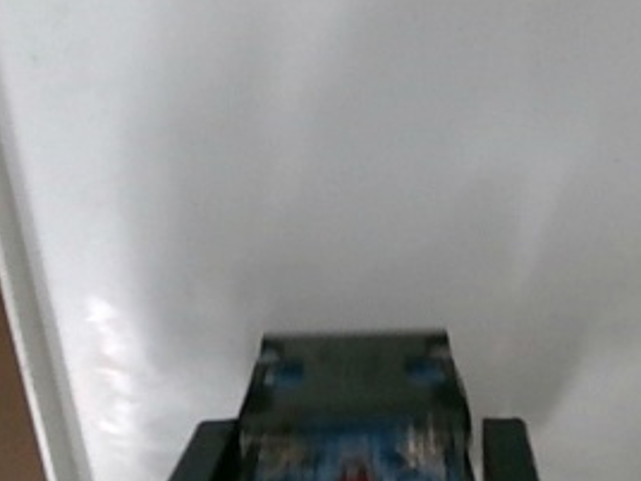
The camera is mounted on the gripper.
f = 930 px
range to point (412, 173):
18.2 centimetres
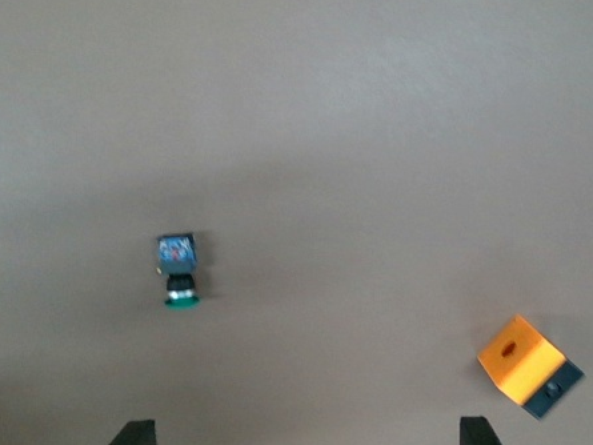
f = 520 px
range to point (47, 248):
58.2 centimetres
